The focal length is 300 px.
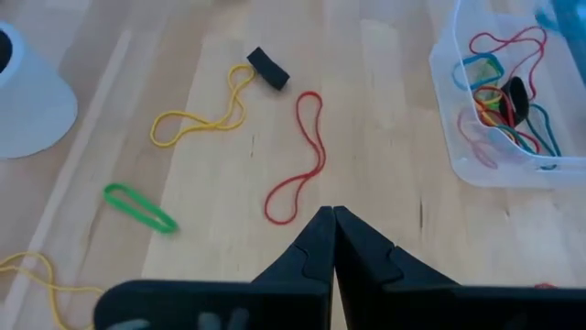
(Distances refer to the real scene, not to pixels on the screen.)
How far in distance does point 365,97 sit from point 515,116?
0.513 ft

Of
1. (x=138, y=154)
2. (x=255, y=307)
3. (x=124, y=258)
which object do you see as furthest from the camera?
(x=138, y=154)

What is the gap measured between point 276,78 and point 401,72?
150mm

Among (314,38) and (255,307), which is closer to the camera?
(255,307)

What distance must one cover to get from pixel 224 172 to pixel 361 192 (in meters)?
0.129

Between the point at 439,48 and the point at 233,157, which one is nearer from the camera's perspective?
the point at 233,157

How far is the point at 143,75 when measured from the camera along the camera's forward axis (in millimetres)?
314

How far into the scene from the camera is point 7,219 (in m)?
0.244

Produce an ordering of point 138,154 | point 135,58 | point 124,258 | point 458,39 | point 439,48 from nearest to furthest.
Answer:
point 124,258 → point 138,154 → point 135,58 → point 439,48 → point 458,39

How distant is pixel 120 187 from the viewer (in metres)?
0.262

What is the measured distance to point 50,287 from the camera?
0.227 m

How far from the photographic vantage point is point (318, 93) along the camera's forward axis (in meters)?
0.323

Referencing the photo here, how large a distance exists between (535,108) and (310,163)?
0.273m

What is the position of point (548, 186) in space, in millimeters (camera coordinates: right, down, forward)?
(259, 18, 300)

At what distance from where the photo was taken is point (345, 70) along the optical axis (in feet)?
1.117

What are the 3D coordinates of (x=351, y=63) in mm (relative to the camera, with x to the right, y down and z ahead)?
(65, -122, 345)

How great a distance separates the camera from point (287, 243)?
255 millimetres

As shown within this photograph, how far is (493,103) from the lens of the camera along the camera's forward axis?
0.318 meters

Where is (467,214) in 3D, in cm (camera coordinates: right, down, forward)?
(16.3, 4.3, 27.9)

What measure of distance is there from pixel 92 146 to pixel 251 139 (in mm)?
148

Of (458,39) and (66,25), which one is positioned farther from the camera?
(458,39)

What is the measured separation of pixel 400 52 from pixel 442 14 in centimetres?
10.4

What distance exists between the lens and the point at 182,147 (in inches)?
11.19
